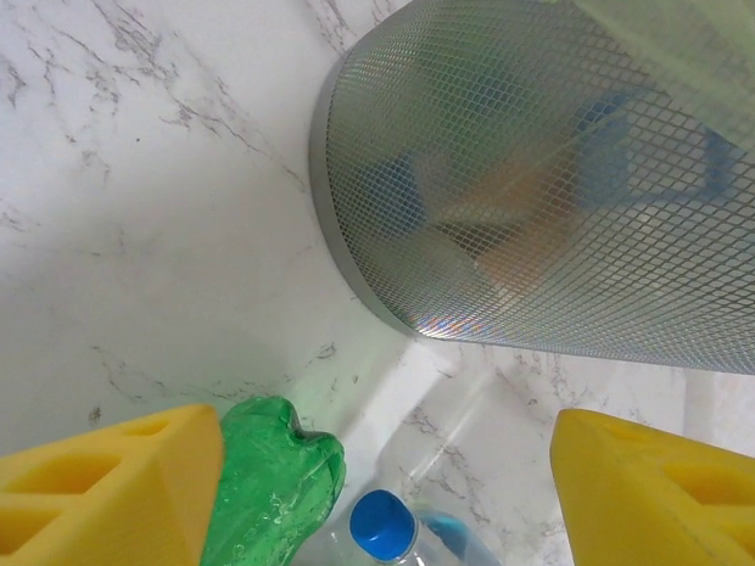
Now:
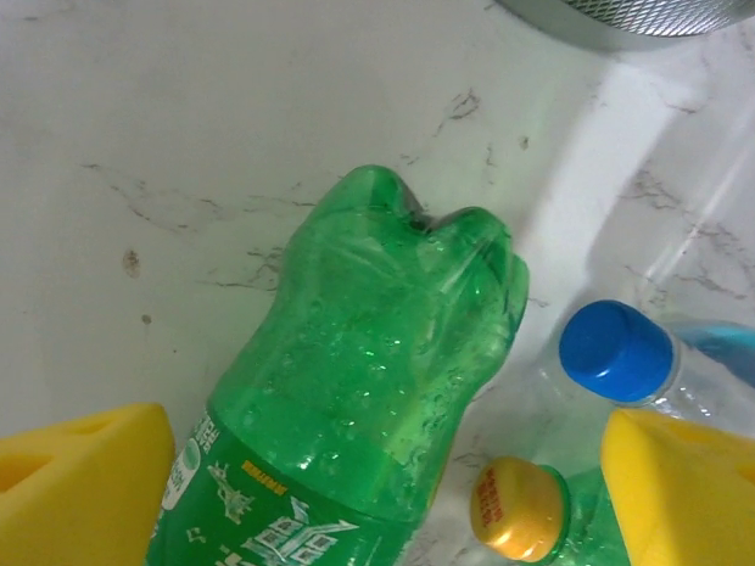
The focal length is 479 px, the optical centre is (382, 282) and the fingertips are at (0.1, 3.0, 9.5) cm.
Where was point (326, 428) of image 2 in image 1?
[229, 549]
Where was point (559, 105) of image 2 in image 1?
[379, 360]
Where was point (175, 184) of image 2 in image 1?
[144, 369]
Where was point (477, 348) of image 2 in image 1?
[315, 512]
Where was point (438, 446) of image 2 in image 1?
out of view
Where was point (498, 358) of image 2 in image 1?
[323, 520]
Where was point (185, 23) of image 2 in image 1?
[183, 273]
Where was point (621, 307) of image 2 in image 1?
[390, 495]
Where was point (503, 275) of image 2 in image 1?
[335, 472]
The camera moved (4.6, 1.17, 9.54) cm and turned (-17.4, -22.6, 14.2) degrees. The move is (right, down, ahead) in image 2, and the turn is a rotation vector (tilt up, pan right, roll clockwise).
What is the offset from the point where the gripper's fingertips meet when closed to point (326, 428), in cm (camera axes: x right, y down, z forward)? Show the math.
Same point in image 1: (229, 549)
Lens distortion: small
Corrected for the turn = (229, 549) rotated by (17.4, 22.6, -14.2) degrees = (472, 381)
Parallax in x = 472 - 326 = 146 px
Pixels from centre = 472 - 382 = 90 px
Depth = (focal length * move right - pixels from centre * move ahead) / parallax = (479 * 4.6 - 90 * 9.54) / 146 = (2203.4 - 858.6) / 146 = 1344.8 / 146 = 9.2 cm
Right of the camera = (x - centre x) * depth / focal length = (326 - 382) * 9.2 / 479 = -1.1 cm
Down from the camera = (y - centre y) * depth / focal length = (428 - 282) * 9.2 / 479 = 2.8 cm
Offset = (right, down, depth) - fingertips = (-1.1, 2.8, 9.2) - (0.1, 3.0, 9.5) = (-1.2, -0.2, -0.3) cm
Between the fingers? yes
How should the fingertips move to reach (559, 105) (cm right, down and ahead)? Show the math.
Same point in image 1: (379, 360)
Lens distortion: small
Corrected for the turn = (379, 360) rotated by (17.4, 22.6, -14.2) degrees = (580, 186)
Parallax in y = 186 - 105 = 81 px
Pixels from centre = 186 - 282 = -96 px
Depth = (focal length * move down - pixels from centre * move ahead) / parallax = (479 * 1.17 - (-96) * 9.54) / 81 = (560.43 - (-915.84)) / 81 = 1476.27 / 81 = 18.2 cm
Right of the camera ≈ 6.9 cm
Down from the camera ≈ -6.9 cm
Offset = (right, down, depth) - fingertips = (6.9, -6.9, 18.2) - (0.1, 3.0, 9.5) = (6.8, -9.9, 8.7) cm
Between the fingers? no
